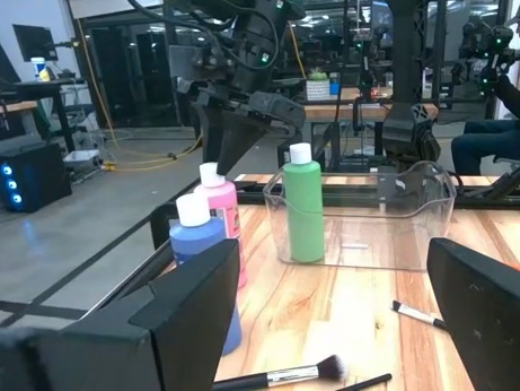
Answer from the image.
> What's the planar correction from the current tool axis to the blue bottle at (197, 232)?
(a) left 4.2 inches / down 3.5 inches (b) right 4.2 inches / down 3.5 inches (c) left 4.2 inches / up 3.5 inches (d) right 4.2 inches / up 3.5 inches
(a)
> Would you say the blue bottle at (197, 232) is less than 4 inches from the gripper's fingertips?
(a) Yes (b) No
(b)
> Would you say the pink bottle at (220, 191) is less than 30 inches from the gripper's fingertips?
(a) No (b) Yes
(b)
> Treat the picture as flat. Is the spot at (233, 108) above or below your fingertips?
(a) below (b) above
(b)
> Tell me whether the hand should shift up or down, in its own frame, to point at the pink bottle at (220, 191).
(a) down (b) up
(a)
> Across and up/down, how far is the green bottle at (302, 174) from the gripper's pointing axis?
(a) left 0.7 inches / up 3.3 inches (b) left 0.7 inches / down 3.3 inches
(b)
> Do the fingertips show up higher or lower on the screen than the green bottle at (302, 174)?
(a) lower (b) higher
(a)
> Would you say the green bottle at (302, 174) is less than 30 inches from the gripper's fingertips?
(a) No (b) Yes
(b)
